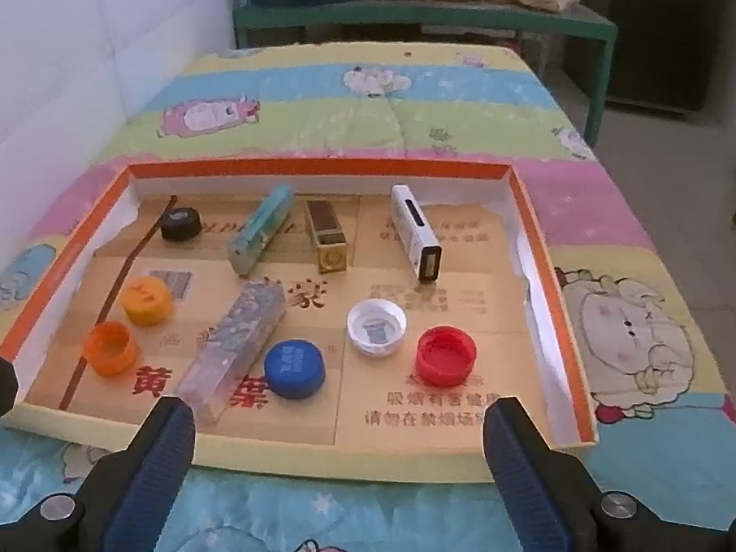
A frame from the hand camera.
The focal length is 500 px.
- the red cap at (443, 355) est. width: 31 mm
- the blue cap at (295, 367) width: 30 mm
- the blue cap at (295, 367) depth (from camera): 238 mm
